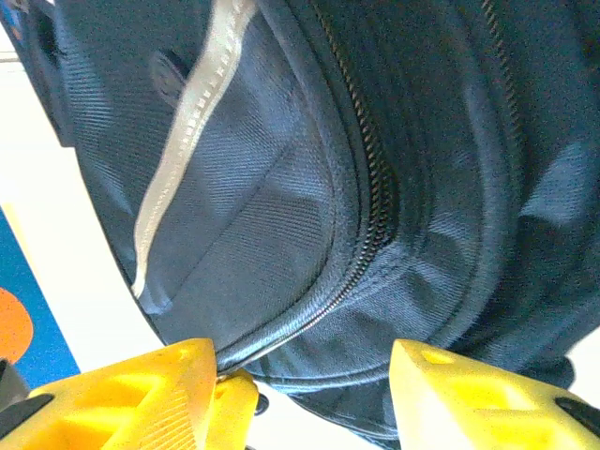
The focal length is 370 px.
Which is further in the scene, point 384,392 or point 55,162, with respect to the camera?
point 55,162

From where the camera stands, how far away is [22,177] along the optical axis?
652mm

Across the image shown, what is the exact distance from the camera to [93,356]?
66.4cm

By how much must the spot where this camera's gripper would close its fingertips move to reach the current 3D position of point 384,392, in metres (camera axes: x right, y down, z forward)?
(0.038, 0.042, 0.070)

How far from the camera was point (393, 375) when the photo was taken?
9.1 centimetres

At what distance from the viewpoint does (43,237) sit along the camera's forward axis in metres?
0.653

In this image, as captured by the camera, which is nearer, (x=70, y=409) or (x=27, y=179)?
(x=70, y=409)

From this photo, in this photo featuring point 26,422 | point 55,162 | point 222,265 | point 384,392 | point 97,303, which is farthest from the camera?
point 97,303

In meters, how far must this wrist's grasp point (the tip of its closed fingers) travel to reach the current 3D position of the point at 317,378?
0.075

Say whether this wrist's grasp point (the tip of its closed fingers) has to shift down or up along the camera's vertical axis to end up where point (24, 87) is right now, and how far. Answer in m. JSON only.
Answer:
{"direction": "up", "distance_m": 0.241}

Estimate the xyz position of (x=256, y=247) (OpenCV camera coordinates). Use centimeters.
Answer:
(-1.3, 0.8, 11.9)

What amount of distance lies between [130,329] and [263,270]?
2.270 feet

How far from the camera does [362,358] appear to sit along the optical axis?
13.7 cm

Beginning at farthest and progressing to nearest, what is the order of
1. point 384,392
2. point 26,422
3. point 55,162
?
point 55,162 → point 384,392 → point 26,422

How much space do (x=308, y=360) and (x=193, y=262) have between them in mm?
65

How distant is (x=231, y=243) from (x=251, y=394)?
100 millimetres

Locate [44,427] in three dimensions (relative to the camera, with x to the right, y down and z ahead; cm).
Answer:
(-3.9, 3.1, 5.6)

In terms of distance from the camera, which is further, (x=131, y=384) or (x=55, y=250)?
(x=55, y=250)

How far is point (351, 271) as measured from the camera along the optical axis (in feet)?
0.307

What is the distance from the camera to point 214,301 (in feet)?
0.497

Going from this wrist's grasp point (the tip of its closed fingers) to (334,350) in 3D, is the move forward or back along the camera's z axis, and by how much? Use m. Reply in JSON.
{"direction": "forward", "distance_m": 0.052}

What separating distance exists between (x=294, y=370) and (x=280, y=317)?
0.206ft

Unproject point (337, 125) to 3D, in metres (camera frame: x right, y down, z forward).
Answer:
(0.009, -0.022, 0.081)

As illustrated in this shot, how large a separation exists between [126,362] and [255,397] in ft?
0.424

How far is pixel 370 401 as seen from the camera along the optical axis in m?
0.172

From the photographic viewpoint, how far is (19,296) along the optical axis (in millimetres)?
619
